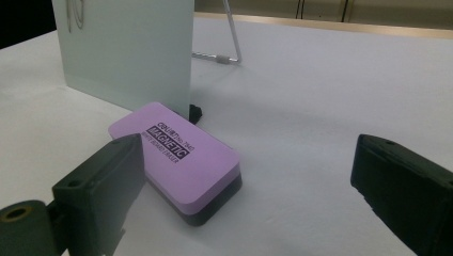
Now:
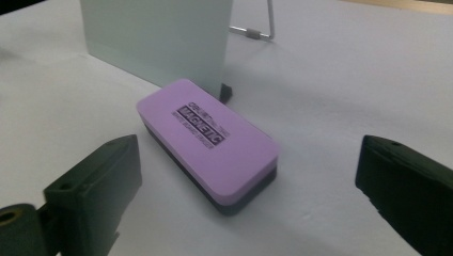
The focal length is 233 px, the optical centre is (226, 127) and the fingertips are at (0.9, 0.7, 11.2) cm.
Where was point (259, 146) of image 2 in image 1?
[220, 157]
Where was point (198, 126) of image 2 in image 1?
[165, 143]
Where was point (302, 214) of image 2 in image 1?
[266, 218]
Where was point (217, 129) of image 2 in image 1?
[182, 144]
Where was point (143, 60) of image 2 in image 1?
[117, 87]
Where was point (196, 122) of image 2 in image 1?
[163, 139]
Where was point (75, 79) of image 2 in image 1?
[52, 110]
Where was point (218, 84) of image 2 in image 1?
[186, 105]
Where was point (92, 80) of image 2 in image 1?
[69, 110]
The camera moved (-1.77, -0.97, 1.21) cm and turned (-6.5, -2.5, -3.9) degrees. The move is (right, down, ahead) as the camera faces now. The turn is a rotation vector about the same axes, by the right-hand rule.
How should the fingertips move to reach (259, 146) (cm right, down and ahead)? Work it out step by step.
In image 1: (220, 157)
Lens distortion: small
With the camera's turn undone = (220, 157) rotated by (6.5, 2.5, 3.9) degrees = (229, 130)
Disparity in x = 229 - 259 = -30 px
Pixels from centre = 229 - 226 = 3 px
Depth = (focal length * move right - pixels from centre * move ahead) / disparity = (233 * (-1.77) - 3 * 1.21) / (-30) = (-412.41 - 3.63) / (-30) = -416.04 / (-30) = 13.9 cm
Right of the camera = (x - centre x) * depth / focal length = (259 - 226) * 13.9 / 233 = 2.0 cm
Down from the camera = (y - centre y) * depth / focal length = (146 - 127) * 13.9 / 233 = 1.1 cm
Offset = (right, down, depth) - fingertips = (2.0, 1.1, 13.9) - (0.9, 0.7, 11.2) = (1.1, 0.4, 2.7) cm
If I closed now, would that point be between the fingertips? no
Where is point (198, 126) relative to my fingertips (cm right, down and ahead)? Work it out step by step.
In image 1: (165, 143)
Lens distortion: small
With the camera's turn undone = (165, 143) rotated by (6.5, 2.5, 3.9) degrees = (176, 113)
Disparity in x = 176 - 198 = -22 px
Pixels from centre = 176 - 226 = -50 px
Depth = (focal length * move right - pixels from centre * move ahead) / disparity = (233 * (-1.77) - (-50) * 1.21) / (-22) = (-412.41 - (-60.5)) / (-22) = -351.91 / (-22) = 16.0 cm
Right of the camera = (x - centre x) * depth / focal length = (198 - 226) * 16.0 / 233 = -1.9 cm
Down from the camera = (y - centre y) * depth / focal length = (126 - 127) * 16.0 / 233 = -0.1 cm
Offset = (right, down, depth) - fingertips = (-1.9, -0.1, 16.0) - (0.9, 0.7, 11.2) = (-2.8, -0.8, 4.8) cm
If I closed now, would that point be between the fingertips? no
